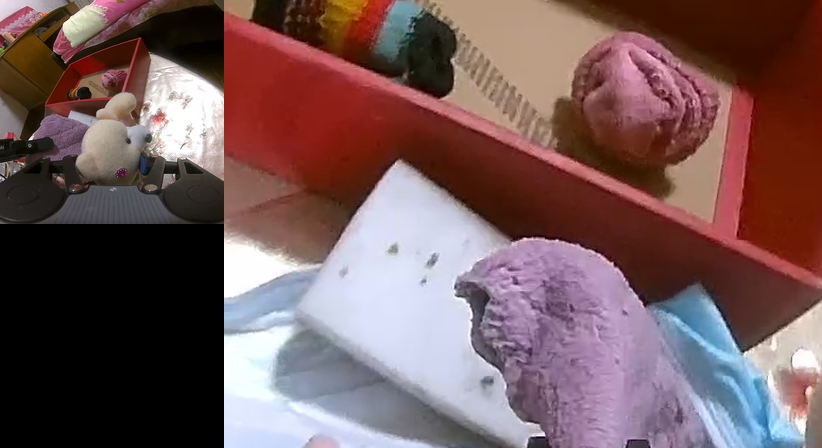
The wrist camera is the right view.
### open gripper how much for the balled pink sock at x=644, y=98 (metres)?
Probably around 0.061 m.

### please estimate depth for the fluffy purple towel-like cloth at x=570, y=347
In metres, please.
I'd say 0.140 m.

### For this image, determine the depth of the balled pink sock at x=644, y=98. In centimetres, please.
It's 30.5 cm away.

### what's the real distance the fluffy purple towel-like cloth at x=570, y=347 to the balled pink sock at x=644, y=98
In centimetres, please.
Looks like 18.6 cm.

